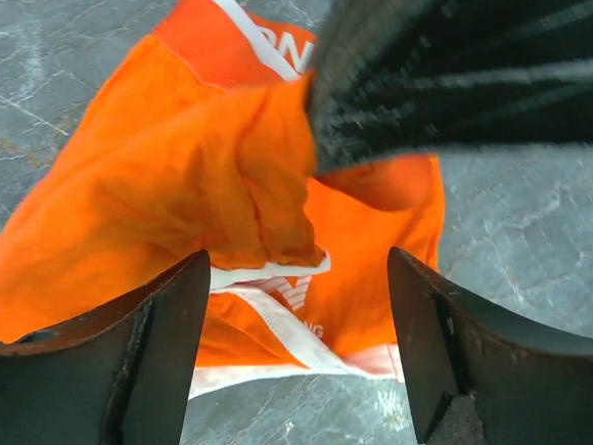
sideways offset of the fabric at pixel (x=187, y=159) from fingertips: 27mm to the left.
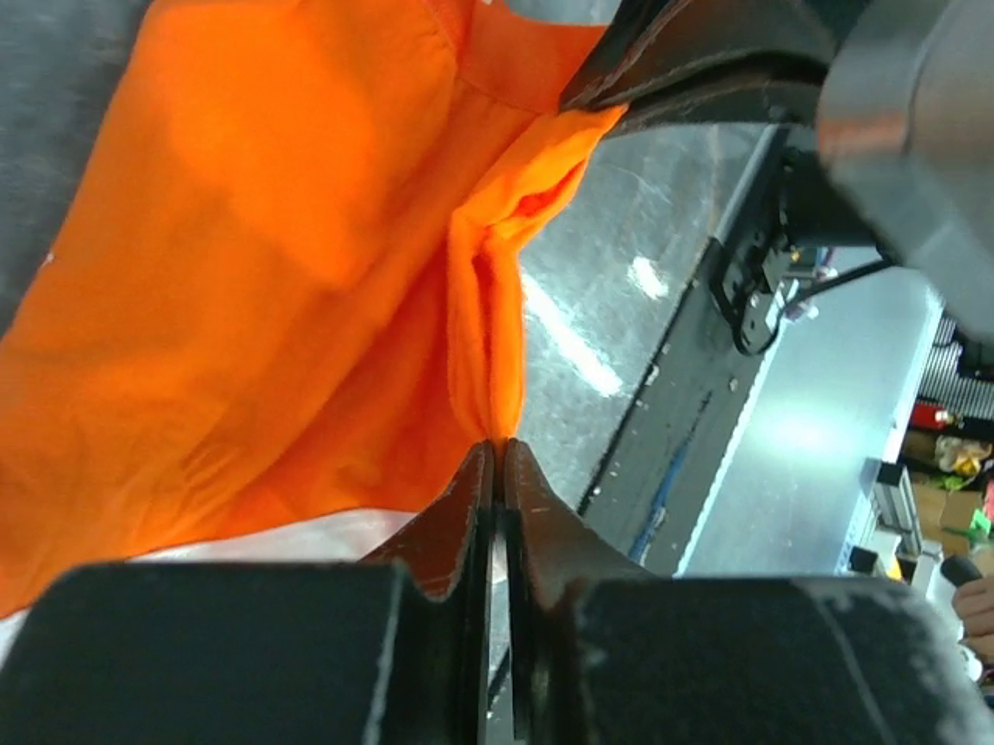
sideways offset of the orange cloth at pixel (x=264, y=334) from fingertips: 67mm to the left.
